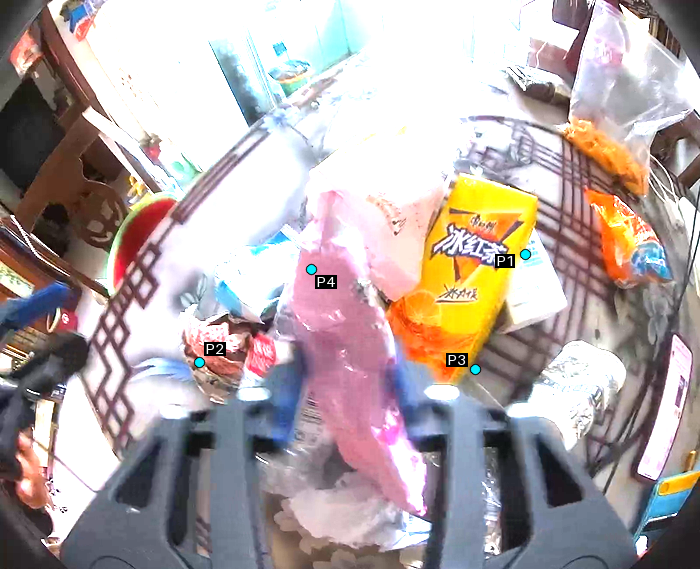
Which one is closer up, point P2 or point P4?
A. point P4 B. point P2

A. point P4

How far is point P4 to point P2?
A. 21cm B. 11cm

B. 11cm

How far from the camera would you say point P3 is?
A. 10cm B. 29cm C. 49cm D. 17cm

D. 17cm

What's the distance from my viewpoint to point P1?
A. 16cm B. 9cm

A. 16cm

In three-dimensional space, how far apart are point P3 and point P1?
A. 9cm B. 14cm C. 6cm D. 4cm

A. 9cm

